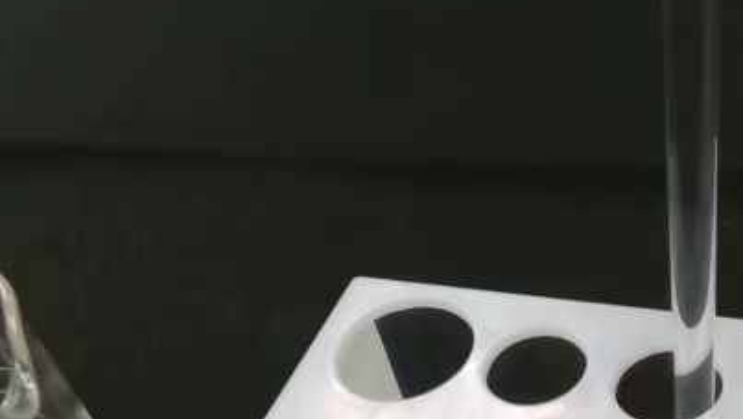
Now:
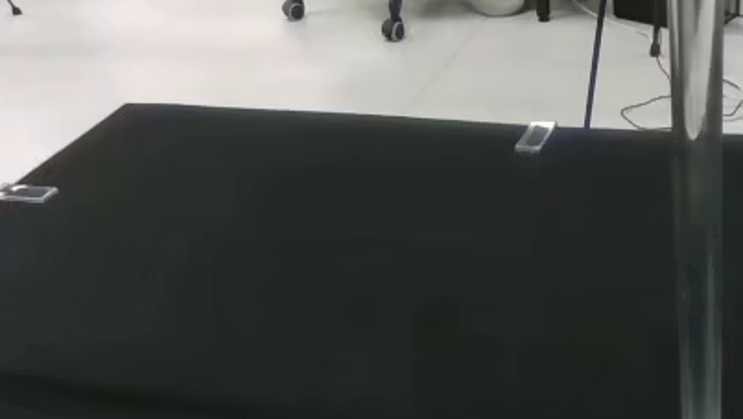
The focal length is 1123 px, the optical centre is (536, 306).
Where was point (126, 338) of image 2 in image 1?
[48, 94]
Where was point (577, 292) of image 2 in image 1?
[560, 0]
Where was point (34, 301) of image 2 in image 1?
out of view
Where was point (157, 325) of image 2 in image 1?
[82, 77]
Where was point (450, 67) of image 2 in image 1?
out of view
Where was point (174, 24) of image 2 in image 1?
out of view
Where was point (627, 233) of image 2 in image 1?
out of view
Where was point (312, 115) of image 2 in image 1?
out of view
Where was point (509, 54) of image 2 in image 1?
out of view
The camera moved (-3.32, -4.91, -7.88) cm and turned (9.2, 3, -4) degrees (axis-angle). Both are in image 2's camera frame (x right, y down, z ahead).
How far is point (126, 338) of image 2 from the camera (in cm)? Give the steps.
Match in image 1: (48, 94)
Lens distortion: small
With the camera's turn undone = (48, 94) rotated by (-9.2, -3, 4) degrees = (-3, 238)
Shift in x = -3 - 126 = -129 px
Pixels from centre = -3 - 536 = -539 px
Depth = (focal length · move right - pixels from centre · move ahead) / shift = (1123 · (-3.32) - (-539) · (-7.88)) / (-129) = (-3728.36 - 4247.32) / (-129) = -7975.68 / (-129) = 61.8 cm
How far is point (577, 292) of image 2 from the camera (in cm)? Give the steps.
Match in image 1: (560, 0)
Lens distortion: small
With the camera's turn undone = (560, 0) rotated by (-9.2, -3, 4) degrees = (516, 187)
Shift in y = 187 - 292 = -105 px
Pixels from centre = 187 - 306 = -119 px
Depth = (focal length · move down - pixels from centre · move ahead) / shift = (1123 · (-4.91) - (-119) · (-7.88)) / (-105) = (-5513.93 - 937.72) / (-105) = -6451.65 / (-105) = 61.4 cm
